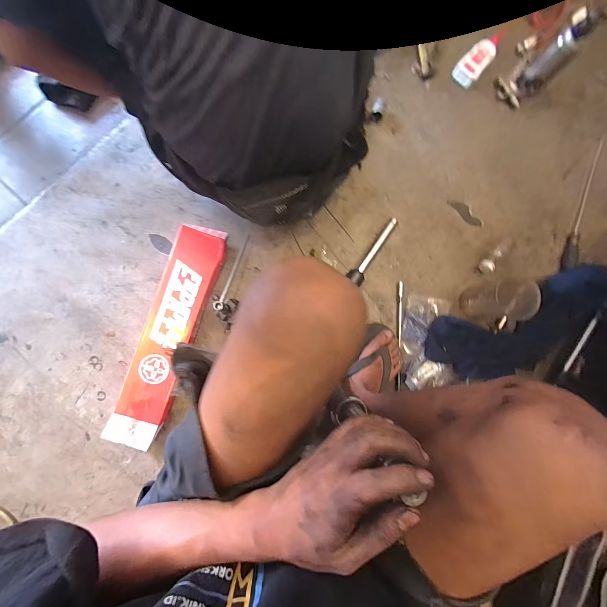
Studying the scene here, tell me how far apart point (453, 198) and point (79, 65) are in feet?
2.58

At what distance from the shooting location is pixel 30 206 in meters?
0.64

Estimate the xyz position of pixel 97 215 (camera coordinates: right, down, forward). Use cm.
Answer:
(-47.7, -20.4, 64.9)

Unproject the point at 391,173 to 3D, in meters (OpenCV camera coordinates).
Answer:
(0.225, -0.332, 0.716)

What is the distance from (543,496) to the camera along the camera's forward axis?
0.19 metres

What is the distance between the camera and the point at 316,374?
0.732ft

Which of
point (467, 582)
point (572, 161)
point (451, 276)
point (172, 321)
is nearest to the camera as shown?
point (467, 582)

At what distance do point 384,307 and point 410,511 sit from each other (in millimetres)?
520

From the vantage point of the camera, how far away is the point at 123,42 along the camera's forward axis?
0.31 m

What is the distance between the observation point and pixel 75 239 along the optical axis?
25.35 inches

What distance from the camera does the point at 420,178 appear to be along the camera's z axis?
0.72m

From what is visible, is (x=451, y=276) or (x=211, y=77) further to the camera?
(x=451, y=276)

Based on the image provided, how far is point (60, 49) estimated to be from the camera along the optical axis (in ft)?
1.23

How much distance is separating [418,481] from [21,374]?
2.716 feet

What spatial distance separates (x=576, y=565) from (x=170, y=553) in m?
0.93

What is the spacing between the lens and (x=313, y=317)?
213mm

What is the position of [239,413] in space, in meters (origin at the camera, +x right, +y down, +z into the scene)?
(-0.054, 0.093, 0.237)

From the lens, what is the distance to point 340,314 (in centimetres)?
21.3

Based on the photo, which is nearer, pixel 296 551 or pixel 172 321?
pixel 296 551

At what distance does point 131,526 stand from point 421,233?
0.75m

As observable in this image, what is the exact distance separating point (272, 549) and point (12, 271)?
0.80 metres

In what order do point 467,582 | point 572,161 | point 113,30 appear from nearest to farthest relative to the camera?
point 467,582, point 113,30, point 572,161

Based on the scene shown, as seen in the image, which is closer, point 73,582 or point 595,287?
point 73,582
